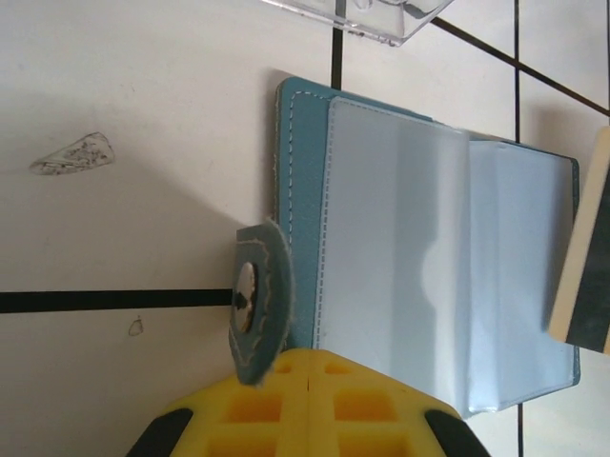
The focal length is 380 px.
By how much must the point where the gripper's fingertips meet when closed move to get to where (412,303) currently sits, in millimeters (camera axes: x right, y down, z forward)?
(32, -12, 21)

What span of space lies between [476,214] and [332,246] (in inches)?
2.43

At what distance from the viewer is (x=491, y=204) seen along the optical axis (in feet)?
0.45

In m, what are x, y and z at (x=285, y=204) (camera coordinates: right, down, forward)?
(-0.005, -0.007, 0.097)

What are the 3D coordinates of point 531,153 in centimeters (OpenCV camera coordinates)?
(9.4, -3.2, 15.5)

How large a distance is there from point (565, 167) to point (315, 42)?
0.13 m

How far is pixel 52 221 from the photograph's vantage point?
7.4 cm

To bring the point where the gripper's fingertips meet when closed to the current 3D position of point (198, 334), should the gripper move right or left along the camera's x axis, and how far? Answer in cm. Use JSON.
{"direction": "left", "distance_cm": 2.6}

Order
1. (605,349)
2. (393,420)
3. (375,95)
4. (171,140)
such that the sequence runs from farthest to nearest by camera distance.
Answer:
(605,349) > (375,95) > (171,140) > (393,420)

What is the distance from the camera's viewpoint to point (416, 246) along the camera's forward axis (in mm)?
116

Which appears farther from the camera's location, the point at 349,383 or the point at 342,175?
the point at 342,175

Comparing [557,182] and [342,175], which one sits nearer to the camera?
[342,175]

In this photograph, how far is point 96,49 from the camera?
80 mm

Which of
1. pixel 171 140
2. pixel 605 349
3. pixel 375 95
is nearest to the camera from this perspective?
pixel 171 140

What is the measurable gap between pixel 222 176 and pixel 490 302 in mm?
103

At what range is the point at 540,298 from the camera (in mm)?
151

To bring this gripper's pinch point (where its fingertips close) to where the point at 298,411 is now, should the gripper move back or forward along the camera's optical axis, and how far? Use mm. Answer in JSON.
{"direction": "back", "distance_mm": 30}

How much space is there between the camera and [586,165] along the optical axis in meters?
0.20

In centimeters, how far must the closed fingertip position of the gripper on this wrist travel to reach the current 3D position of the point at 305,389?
2.3

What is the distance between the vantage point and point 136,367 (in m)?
0.08

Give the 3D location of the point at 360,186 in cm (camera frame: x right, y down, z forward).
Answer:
(1.6, -1.3, 10.7)

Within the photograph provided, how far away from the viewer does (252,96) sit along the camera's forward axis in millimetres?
98

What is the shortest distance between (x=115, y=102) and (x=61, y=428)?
0.223 feet

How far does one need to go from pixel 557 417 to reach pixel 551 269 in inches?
2.89

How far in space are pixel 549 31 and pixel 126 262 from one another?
218mm

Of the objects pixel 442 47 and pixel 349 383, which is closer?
pixel 349 383

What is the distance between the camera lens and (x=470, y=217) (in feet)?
0.42
